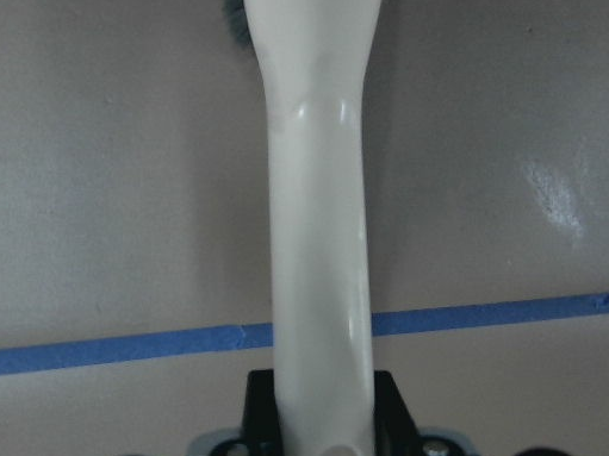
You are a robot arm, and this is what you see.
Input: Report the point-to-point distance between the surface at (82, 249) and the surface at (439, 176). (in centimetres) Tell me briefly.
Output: Around 13.2 centimeters, point to point.
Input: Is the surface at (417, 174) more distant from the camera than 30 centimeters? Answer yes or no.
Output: No
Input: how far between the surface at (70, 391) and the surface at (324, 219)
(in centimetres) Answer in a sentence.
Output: The distance is about 12.7 centimeters.
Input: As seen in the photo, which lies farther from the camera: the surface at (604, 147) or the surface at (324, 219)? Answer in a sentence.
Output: I think the surface at (604, 147).
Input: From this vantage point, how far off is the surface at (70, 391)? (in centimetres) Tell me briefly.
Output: Looks like 20.0 centimeters.
